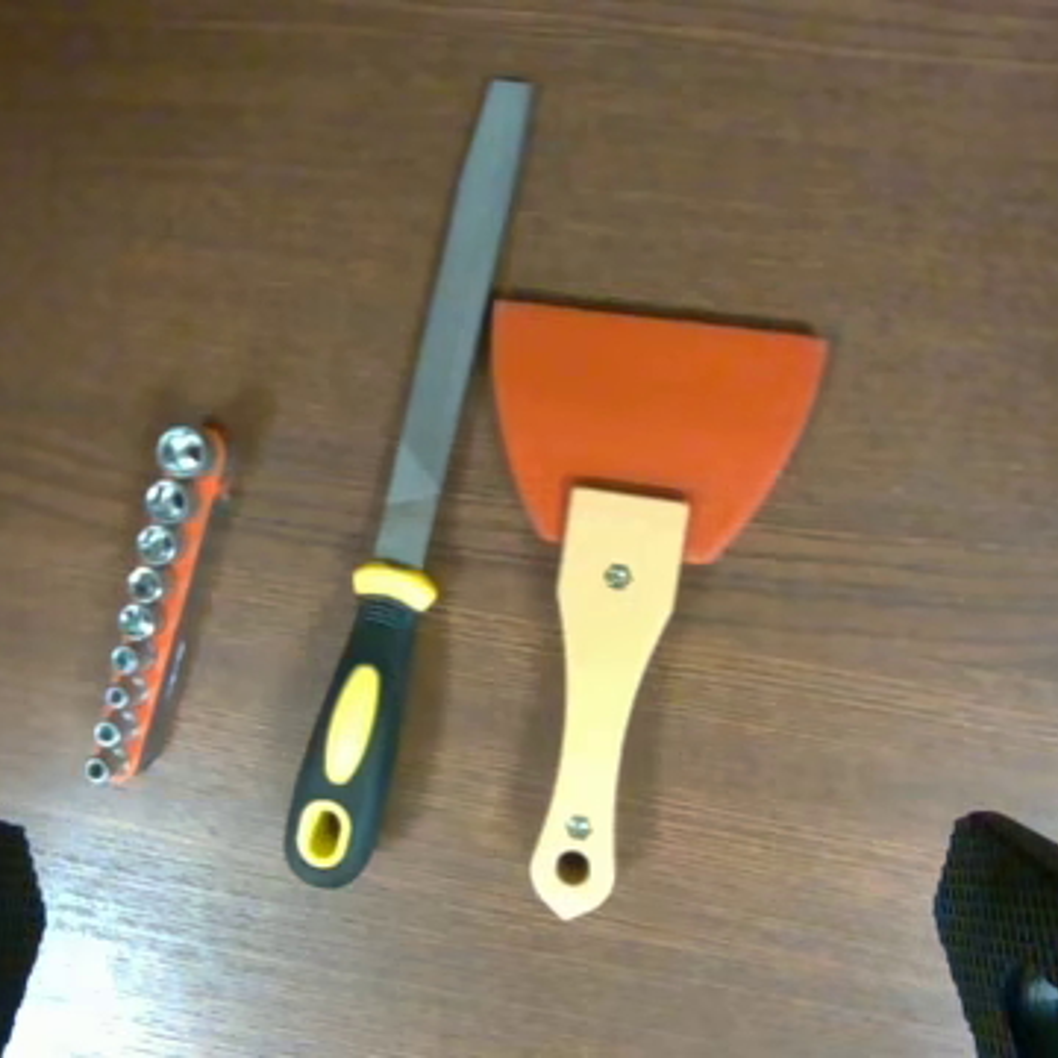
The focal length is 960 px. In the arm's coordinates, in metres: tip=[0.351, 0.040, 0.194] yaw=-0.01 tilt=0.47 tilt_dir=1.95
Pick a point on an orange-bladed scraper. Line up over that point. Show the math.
Orange-bladed scraper: at (653, 407)
Spot straight below the gripper: (614, 635)
Gap right in the picture ≈ 0.010 m
Gap up in the picture ≈ 0.067 m
Picture right, in the arm's axes = (cos(yaw), sin(yaw)) = (cos(-0.01), sin(-0.01)) = (1.000, -0.010)
Picture up, in the arm's axes = (-sin(yaw), cos(yaw)) = (0.010, 1.000)
Move = gap right × picture right + gap up × picture up = 0.010 × (1.000, -0.010) + 0.067 × (0.010, 1.000) = (0.011, 0.067) m
Target = tip + move = (0.351, 0.040) + (0.011, 0.067) = (0.362, 0.107) m
Length of the move = √(0.011² + 0.067²) = 0.068 m
Already lined up (within 0.02 m)? 0.068 ≥ 0.02, so no
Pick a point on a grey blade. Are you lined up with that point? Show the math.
Grey blade: at (489, 174)
Spot straight below the gripper: (614, 635)
Gap right in the picture ≈ -0.041 m
Gap up in the picture ≈ 0.139 m
Picture right, in the arm's axes = (cos(yaw), sin(yaw)) = (cos(-0.01), sin(-0.01)) = (1.000, -0.010)
Picture up, in the arm's axes = (-sin(yaw), cos(yaw)) = (0.010, 1.000)
Move = gap right × picture right + gap up × picture up = -0.041 × (1.000, -0.010) + 0.139 × (0.010, 1.000) = (-0.040, 0.139) m
Target = tip + move = (0.351, 0.040) + (-0.040, 0.139) = (0.311, 0.179) m
Length of the move = √((-0.040)² + 0.139²) = 0.145 m
Lined up (within 0.02 m)? 0.145 ≥ 0.02, so no
